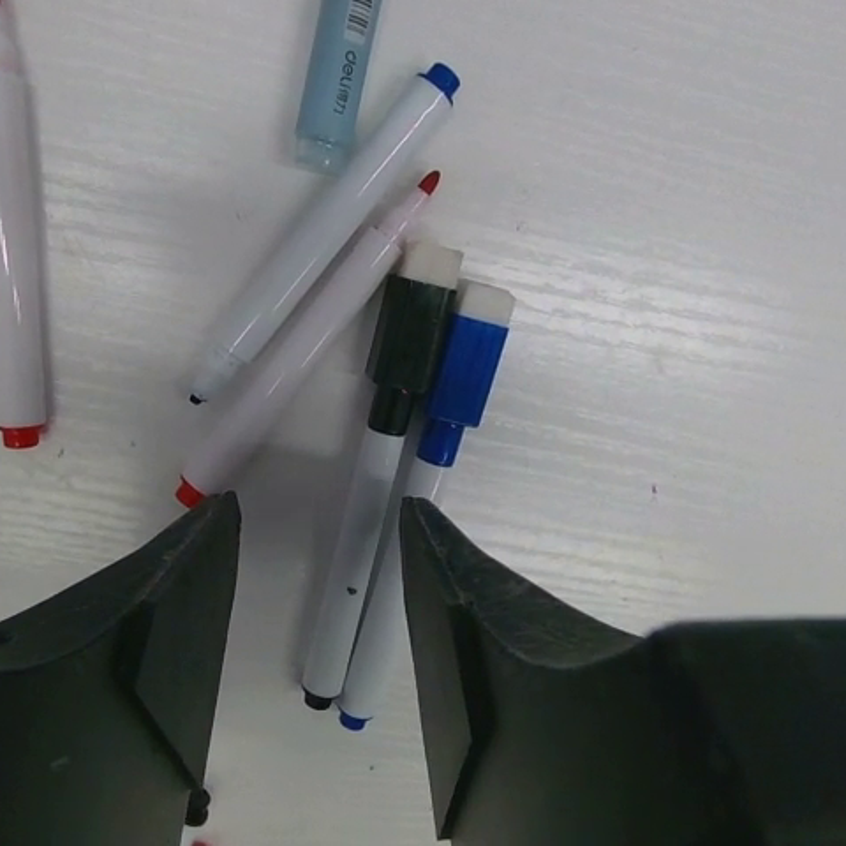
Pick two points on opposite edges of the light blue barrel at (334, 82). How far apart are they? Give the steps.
Physical size ≈ 1.1 cm
Edge pixels: (305, 77), (362, 88)
Size in the image = √((362 − 305)² + (88 − 77)²) = 58 px
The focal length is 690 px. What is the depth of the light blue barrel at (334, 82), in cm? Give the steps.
Depth = focal length × physical size ÷ size in the image = 690 × 1.1 ÷ 58 = 13.1 cm
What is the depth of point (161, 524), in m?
0.15
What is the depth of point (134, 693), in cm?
7.4
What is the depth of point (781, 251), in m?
0.16
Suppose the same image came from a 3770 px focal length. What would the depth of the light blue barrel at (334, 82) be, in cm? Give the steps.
Depth = focal length × physical size ÷ size in the image = 3770 × 1.1 ÷ 58 = 71.5 cm
